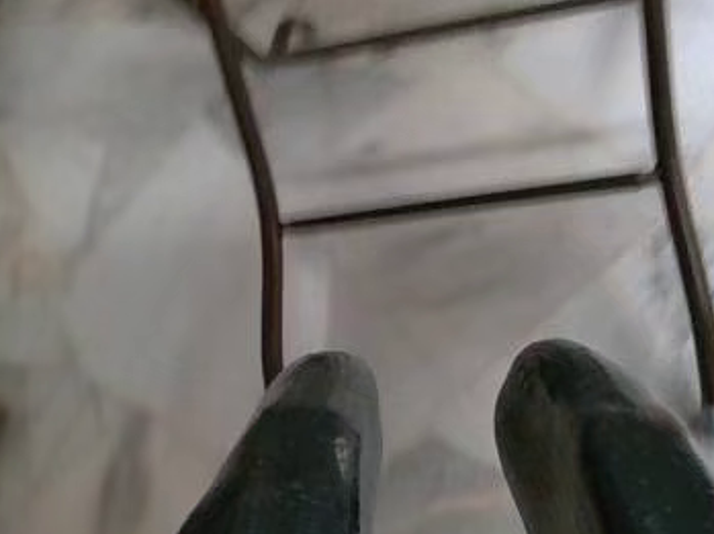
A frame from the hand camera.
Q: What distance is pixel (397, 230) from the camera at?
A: roughly 37.1 inches
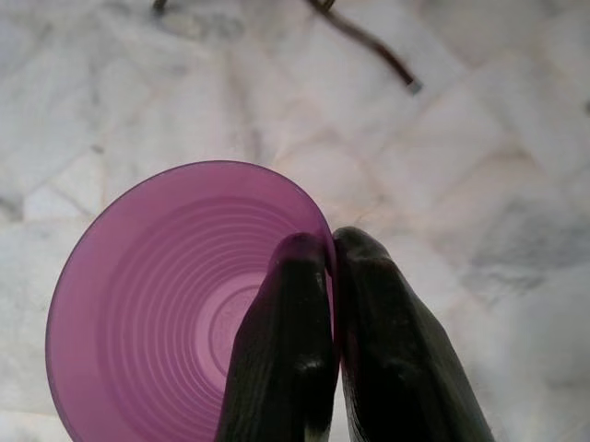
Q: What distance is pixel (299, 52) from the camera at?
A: roughly 33.0 inches
